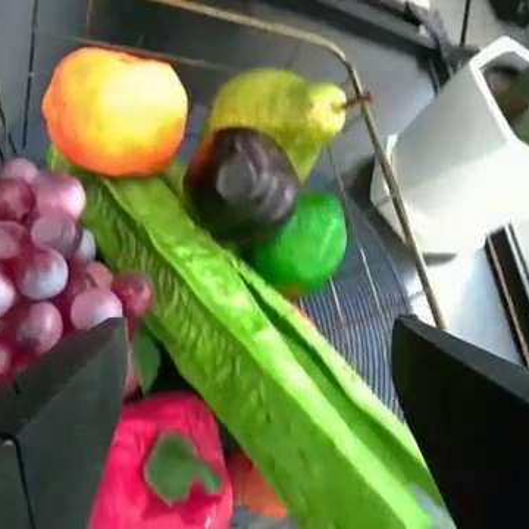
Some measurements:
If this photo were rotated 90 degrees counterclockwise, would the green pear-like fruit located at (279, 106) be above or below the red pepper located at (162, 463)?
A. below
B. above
B. above
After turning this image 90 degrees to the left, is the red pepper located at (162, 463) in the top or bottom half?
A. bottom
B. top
A. bottom
